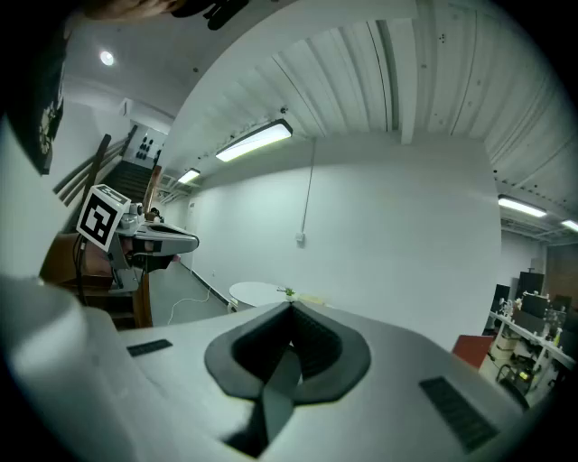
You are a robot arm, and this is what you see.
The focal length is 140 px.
Is the point at (254, 302) in excess of 60 centimetres from the lens? Reply YES or NO.
YES

How far is the point at (223, 189) from where the picture was taken? A rough figure will do.
about 256 centimetres

Find the real distance, not the image one, between the point at (334, 132) and the point at (246, 244). A rough figure will do.
about 188 centimetres

How much extra distance from the camera does the point at (195, 195) have compared with the point at (284, 123)? A rough figure will do.
about 251 centimetres

Is the point at (246, 244) nearer to the point the photo was taken from than the point at (334, 132)? Reply YES or NO.
NO

